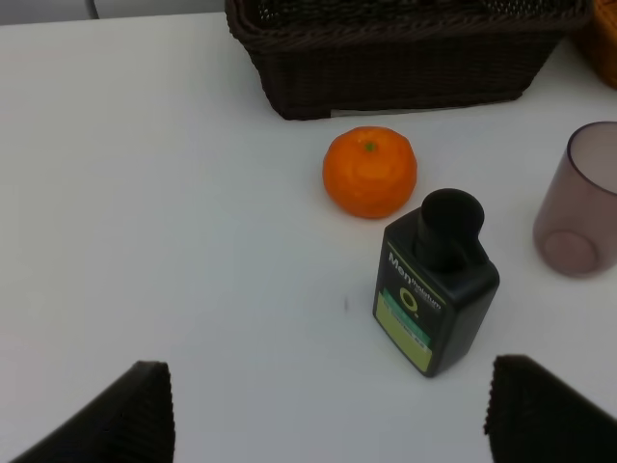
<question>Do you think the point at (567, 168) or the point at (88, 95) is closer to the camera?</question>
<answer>The point at (567, 168), by the look of it.</answer>
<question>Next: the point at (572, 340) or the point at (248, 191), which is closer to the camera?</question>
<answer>Should be the point at (572, 340).</answer>
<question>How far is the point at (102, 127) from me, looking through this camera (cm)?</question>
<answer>Estimated at 52.5 centimeters.</answer>
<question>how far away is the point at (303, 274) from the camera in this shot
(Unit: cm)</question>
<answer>Approximately 43.5 centimeters.</answer>
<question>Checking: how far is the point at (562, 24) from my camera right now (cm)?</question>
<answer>Roughly 45.6 centimeters.</answer>
